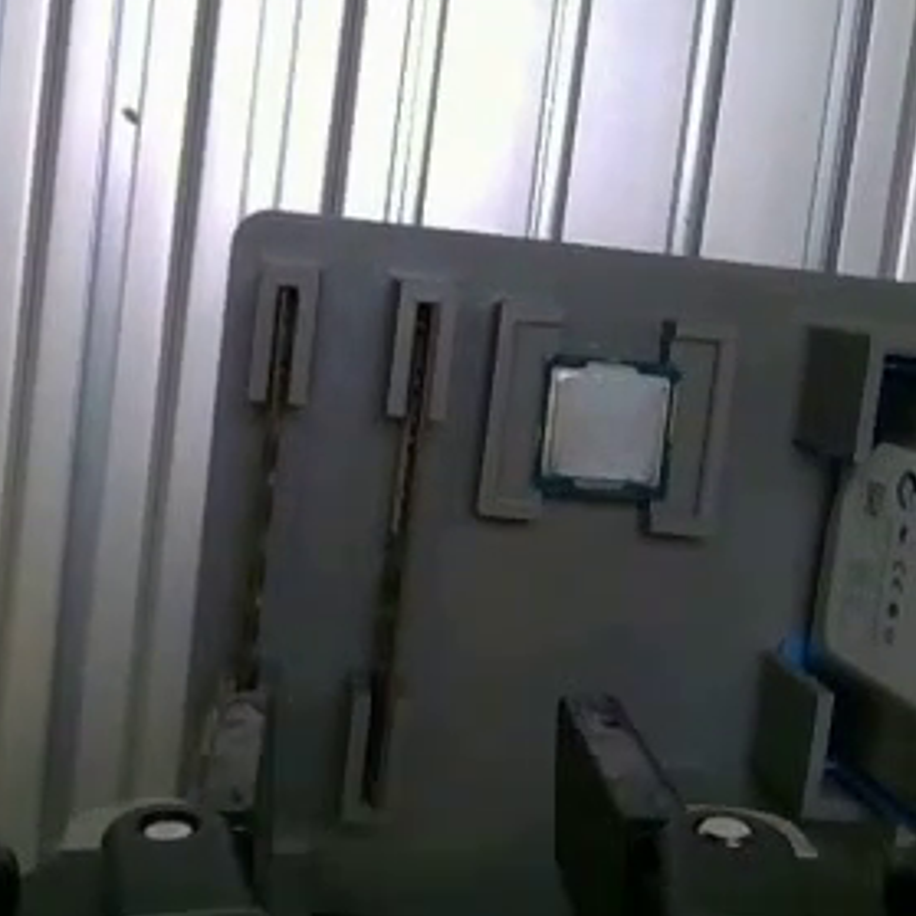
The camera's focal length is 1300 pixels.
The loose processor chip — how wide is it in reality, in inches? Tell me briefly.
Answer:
Somewhere near 1.4 inches.
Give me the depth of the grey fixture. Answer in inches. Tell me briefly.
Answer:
About 14.3 inches from the camera.
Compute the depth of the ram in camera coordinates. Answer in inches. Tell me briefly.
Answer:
Its depth is about 13.9 inches.
